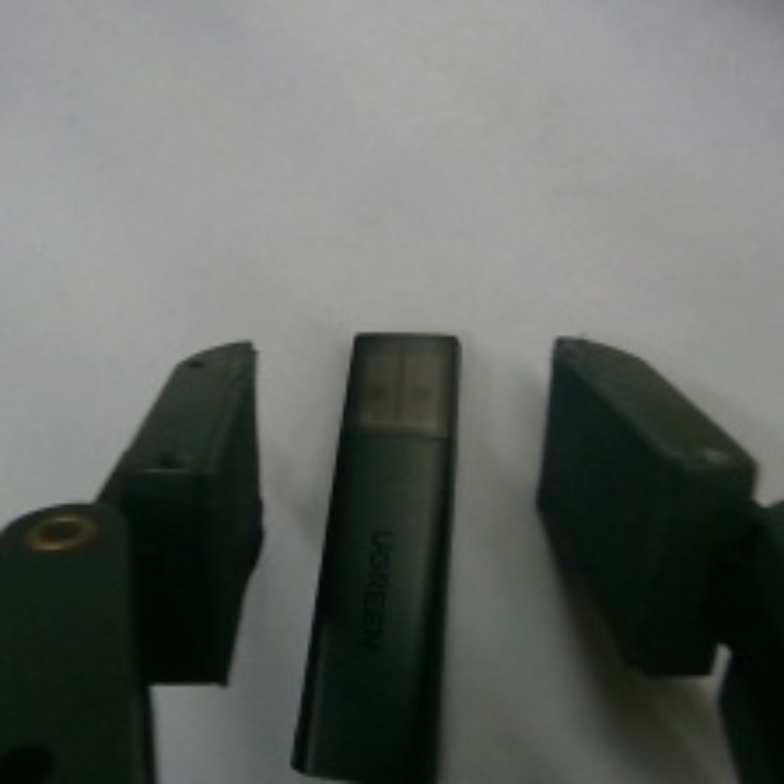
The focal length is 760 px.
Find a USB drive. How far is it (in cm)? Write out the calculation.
Location: (372, 673)
Edges: (364, 781), (390, 337)
Span in the image = √((390 - 364)² + (781 - 337)²) = 445 px
True span ≈ 6.0 cm
Distance from the camera = focal length × true span / span in the image = 760 × 6.0 / 445 = 10.2 cm
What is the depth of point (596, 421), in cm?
8.3
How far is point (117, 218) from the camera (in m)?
0.141
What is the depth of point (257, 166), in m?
0.138
